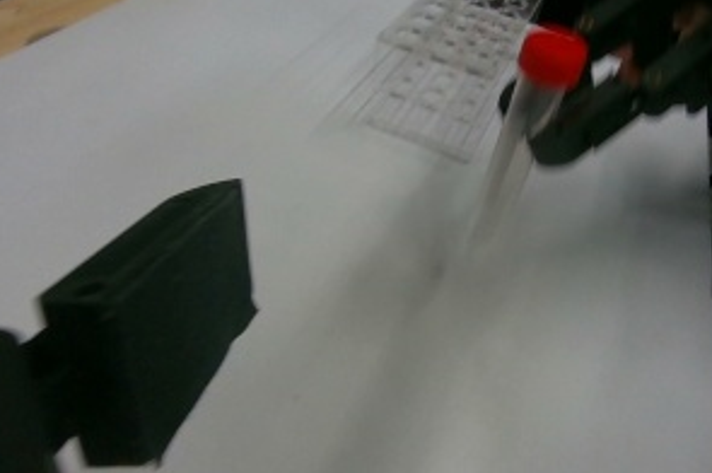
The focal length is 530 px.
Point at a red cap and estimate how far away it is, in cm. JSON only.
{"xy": [553, 51], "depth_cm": 17.1}
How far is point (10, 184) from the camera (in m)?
0.290
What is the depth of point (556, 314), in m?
0.291
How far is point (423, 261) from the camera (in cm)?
30.2
